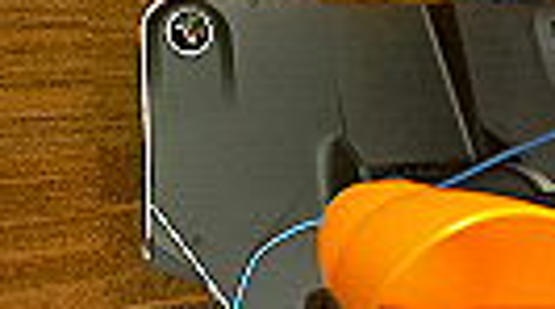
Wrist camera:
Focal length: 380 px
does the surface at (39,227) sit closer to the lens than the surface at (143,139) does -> No
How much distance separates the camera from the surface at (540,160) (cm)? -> 51.3
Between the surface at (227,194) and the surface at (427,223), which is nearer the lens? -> surface at (427,223)
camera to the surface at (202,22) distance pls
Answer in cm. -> 42.8
